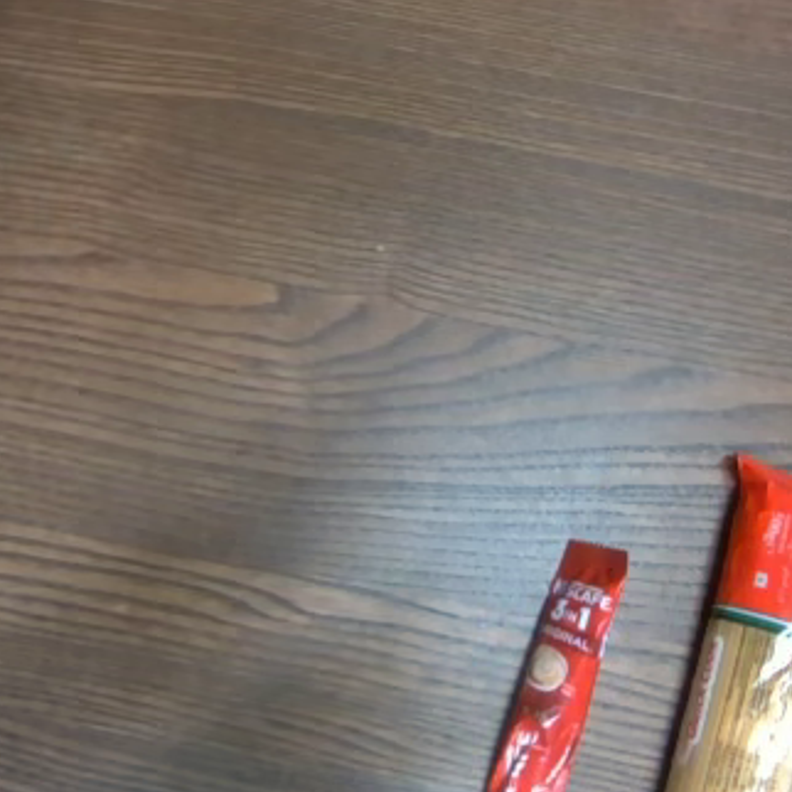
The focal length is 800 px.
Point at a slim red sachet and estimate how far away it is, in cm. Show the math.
Pixel: (527, 783)
Endpoints: (521, 686), (589, 707)
Size in pixels = √((589 − 521)² + (707 − 686)²) = 71 px
Physical size ≈ 2.7 cm
Distance from the camera = focal length × physical size / size in pixels = 800 × 2.7 / 71 = 30.4 cm
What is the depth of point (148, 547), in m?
0.327
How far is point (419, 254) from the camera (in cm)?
36.1
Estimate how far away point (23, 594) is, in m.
0.320
